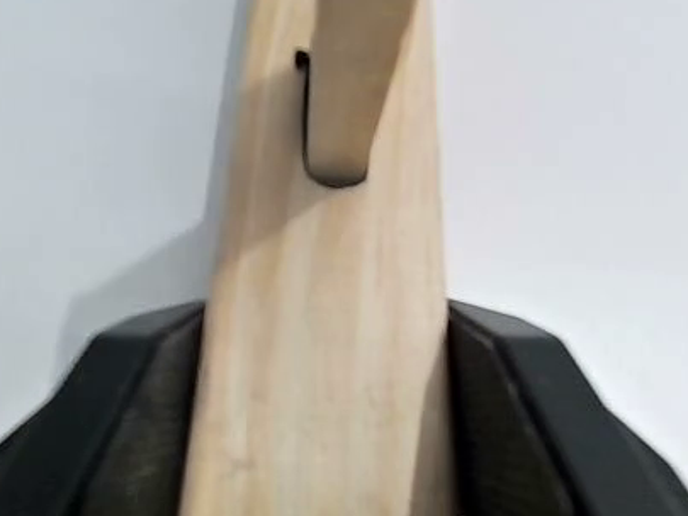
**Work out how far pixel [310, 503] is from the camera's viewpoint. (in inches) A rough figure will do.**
Roughly 3 in.

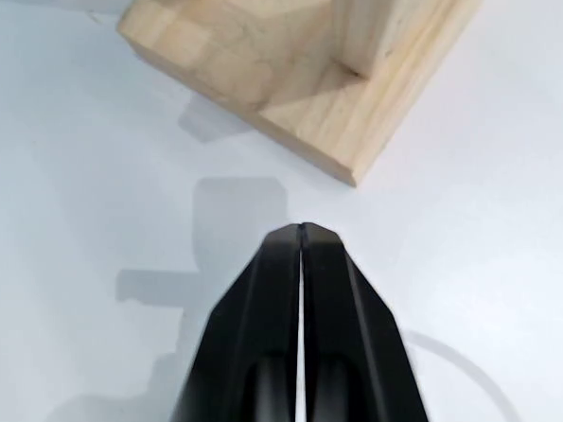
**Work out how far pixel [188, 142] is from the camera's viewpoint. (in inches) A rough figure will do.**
Roughly 6 in.

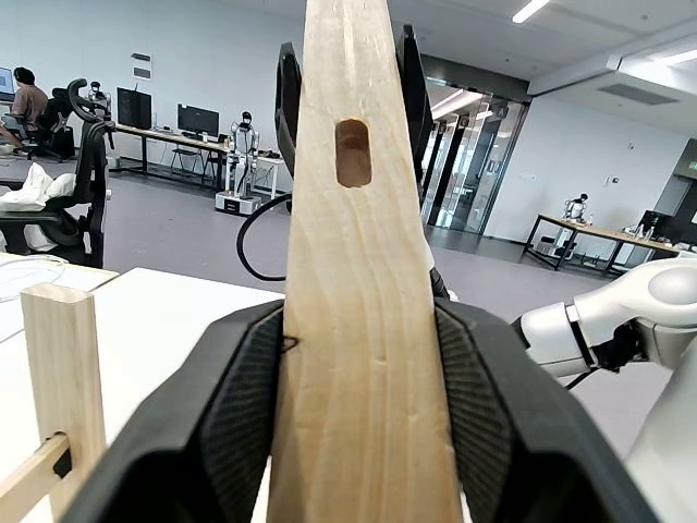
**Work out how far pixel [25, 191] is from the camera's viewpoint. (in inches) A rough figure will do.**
Roughly 48 in.

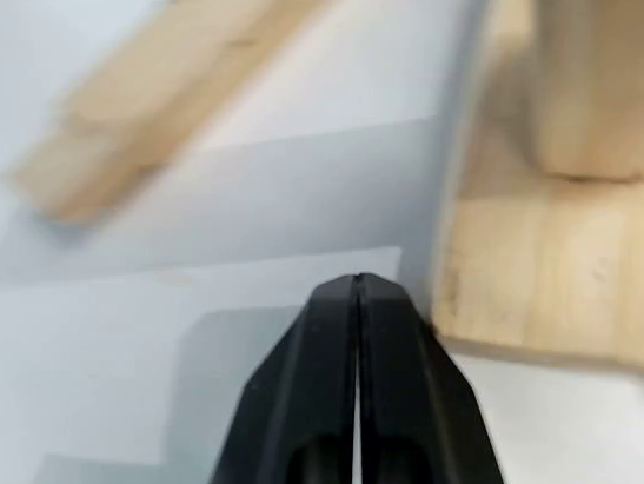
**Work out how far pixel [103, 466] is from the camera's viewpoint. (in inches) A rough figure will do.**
Roughly 4 in.

